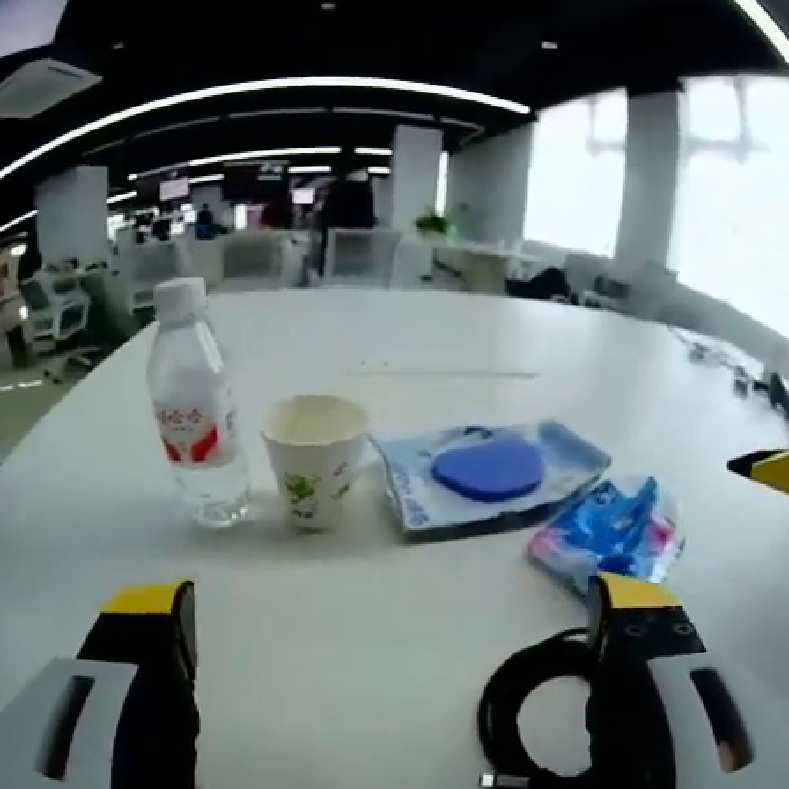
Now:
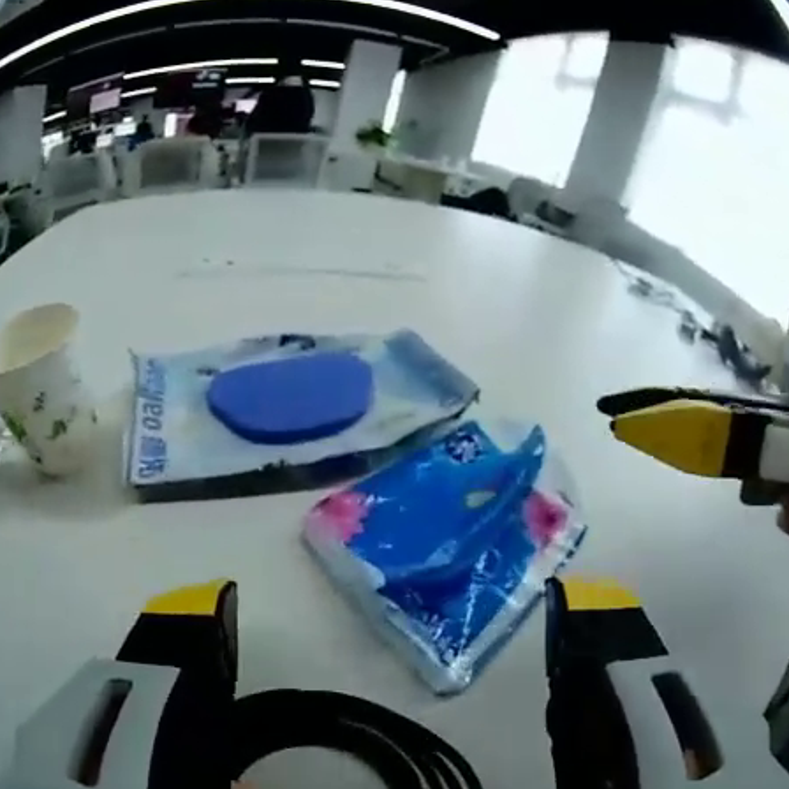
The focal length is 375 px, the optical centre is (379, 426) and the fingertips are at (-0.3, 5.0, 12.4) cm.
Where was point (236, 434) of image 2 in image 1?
[464, 495]
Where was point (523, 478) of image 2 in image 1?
[647, 510]
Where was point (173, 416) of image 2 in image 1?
[416, 485]
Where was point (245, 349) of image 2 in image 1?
[445, 438]
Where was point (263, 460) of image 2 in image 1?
[494, 511]
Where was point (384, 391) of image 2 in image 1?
[550, 464]
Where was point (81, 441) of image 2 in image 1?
[350, 501]
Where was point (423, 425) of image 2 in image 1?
[581, 484]
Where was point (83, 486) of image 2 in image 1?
[342, 536]
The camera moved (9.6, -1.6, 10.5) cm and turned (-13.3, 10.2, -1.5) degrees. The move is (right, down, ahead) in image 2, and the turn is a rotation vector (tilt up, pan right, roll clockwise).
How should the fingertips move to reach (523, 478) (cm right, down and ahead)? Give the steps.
Match in image 1: (647, 510)
Lens distortion: too large to triangulate
Depth by eye ≈ 17.9 cm
Right of the camera ≈ 7.3 cm
Down from the camera ≈ 2.6 cm
Offset = (right, down, depth) - fingertips = (7.3, 2.6, 17.9) - (-0.3, 5.0, 12.4) = (7.6, -2.4, 5.5) cm
Would the fingertips close on that exact spot? no
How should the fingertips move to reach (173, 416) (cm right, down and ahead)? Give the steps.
Match in image 1: (416, 485)
Lens distortion: too large to triangulate
Depth by eye ≈ 19.7 cm
Right of the camera ≈ -12.2 cm
Down from the camera ≈ -0.6 cm
Offset = (right, down, depth) - fingertips = (-12.2, -0.6, 19.7) - (-0.3, 5.0, 12.4) = (-11.9, -5.6, 7.3) cm
Would the fingertips close on that exact spot? no
